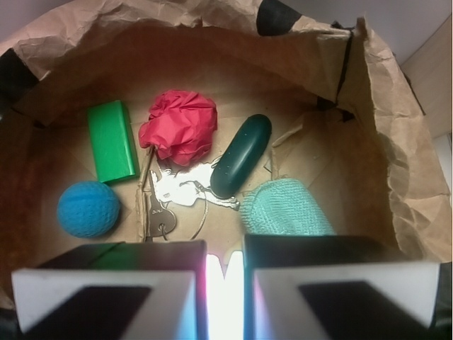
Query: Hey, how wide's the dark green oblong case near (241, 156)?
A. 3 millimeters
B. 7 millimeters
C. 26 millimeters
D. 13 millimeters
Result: C
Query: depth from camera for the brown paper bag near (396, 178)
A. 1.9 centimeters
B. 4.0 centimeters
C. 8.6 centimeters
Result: C
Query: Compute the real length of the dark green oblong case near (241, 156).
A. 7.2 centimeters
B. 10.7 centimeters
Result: A
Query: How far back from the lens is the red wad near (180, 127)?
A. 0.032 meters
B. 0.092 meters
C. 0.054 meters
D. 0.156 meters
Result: D
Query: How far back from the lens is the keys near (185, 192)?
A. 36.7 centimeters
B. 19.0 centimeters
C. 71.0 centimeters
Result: B
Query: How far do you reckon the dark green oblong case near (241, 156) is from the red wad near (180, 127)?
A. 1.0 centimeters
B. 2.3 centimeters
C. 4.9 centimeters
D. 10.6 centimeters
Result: C
